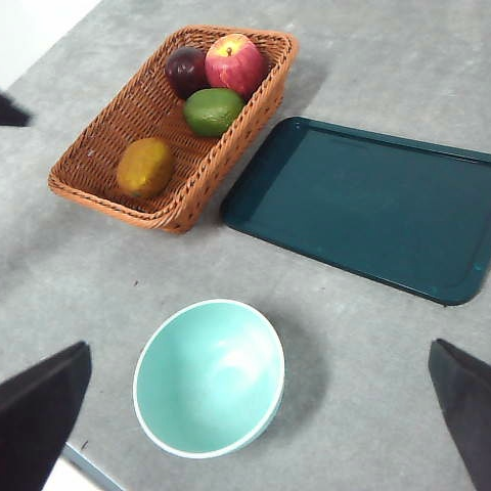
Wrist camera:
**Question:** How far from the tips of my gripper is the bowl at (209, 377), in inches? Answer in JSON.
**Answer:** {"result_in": 11.5}

